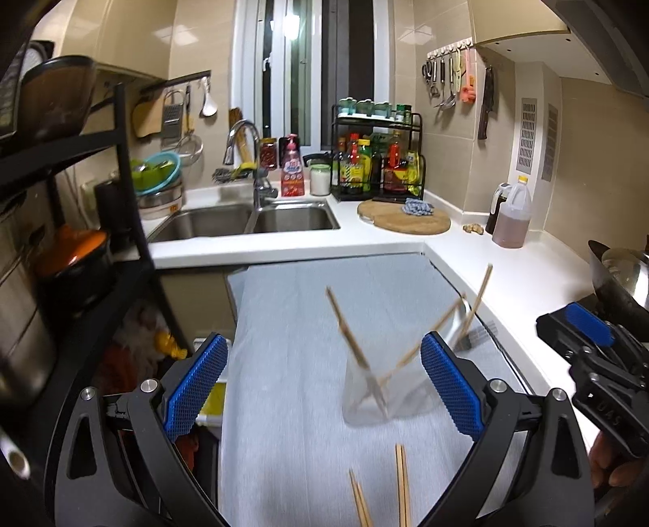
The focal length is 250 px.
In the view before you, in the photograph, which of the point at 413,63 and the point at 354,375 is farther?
the point at 413,63

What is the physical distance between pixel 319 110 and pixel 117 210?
0.98 metres

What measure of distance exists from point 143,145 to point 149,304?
0.83m

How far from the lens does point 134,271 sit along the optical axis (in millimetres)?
534

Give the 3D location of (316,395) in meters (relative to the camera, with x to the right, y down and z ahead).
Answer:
(-0.012, 0.202, 0.343)

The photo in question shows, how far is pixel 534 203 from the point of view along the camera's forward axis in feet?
2.15

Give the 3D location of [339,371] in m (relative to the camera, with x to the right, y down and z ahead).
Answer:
(0.024, 0.178, 0.383)

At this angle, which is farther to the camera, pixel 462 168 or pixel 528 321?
pixel 462 168

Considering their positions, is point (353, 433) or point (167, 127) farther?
point (167, 127)

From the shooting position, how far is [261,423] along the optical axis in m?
0.29

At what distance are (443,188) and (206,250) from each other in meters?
0.90

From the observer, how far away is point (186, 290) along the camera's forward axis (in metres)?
0.68

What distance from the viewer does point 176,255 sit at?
0.62m

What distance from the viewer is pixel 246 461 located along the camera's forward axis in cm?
23.9

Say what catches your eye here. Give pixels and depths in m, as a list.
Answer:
- grey mat (292, 365): 0.393 m

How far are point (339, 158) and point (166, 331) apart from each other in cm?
95.4

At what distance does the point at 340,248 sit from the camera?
0.68 meters

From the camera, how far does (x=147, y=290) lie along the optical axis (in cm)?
61.9
